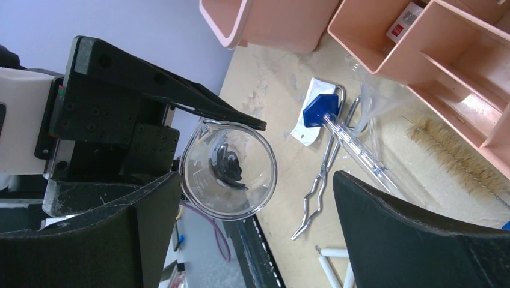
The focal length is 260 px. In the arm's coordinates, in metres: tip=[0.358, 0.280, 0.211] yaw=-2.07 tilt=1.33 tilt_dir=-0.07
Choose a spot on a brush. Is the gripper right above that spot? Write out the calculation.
Brush: pixel (484, 182)
Where the gripper would land: (275, 175)
Error right in the image ~ 0.037 m
Error up in the image ~ -0.003 m
Image right, in the arm's axes = (cos(yaw), sin(yaw)) = (cos(-2.07), sin(-2.07)) = (-0.479, -0.878)
Image up, in the arm's axes = (-sin(yaw), cos(yaw)) = (0.878, -0.479)
Move = error right * image right + error up * image up = 0.037 * (-0.479, -0.878) + (-0.003) * (0.878, -0.479) = (-0.020, -0.031) m
Target = tip + move = (0.358, 0.280) + (-0.020, -0.031) = (0.338, 0.249) m
Length of the move = sqrt((-0.020)**2 + (-0.031)**2) = 0.037 m
Lined up (within 0.02 m)? 0.037 >= 0.02, so no
